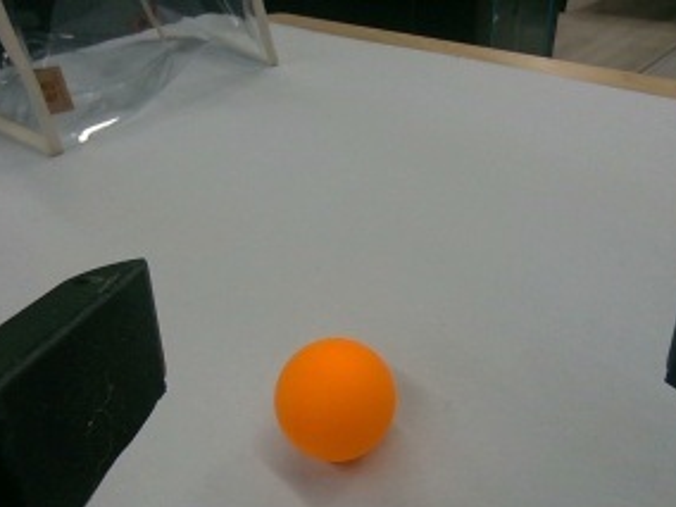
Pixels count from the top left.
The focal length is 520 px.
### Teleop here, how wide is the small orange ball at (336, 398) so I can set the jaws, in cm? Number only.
3.9

